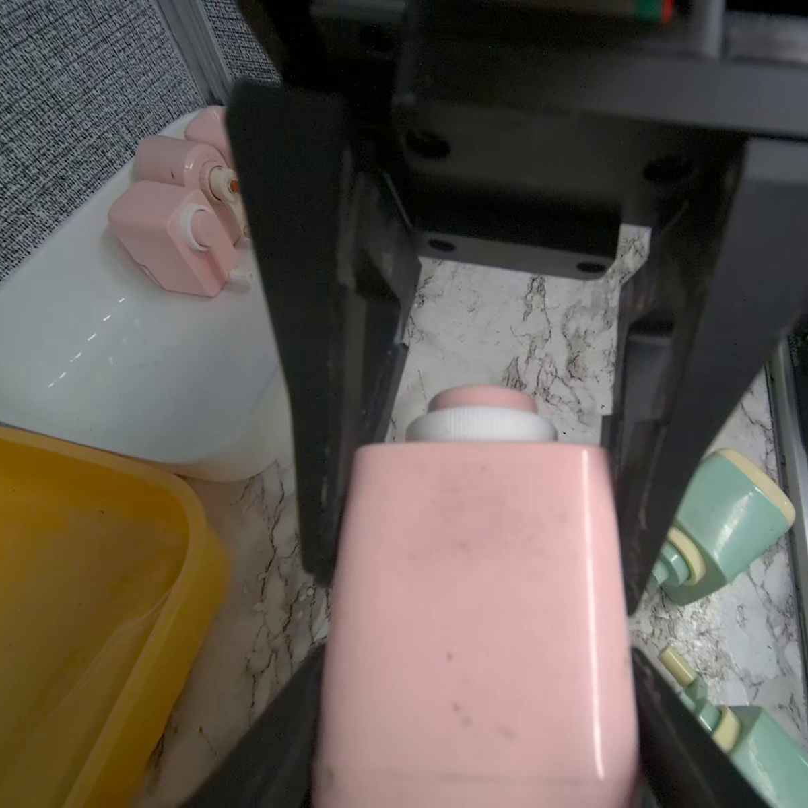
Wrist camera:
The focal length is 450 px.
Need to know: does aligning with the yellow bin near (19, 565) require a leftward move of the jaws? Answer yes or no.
Yes
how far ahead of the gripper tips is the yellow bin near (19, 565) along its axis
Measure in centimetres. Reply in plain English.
Looking down the gripper's axis, the fingertips are behind the yellow bin near (19, 565) by 16.2 centimeters.
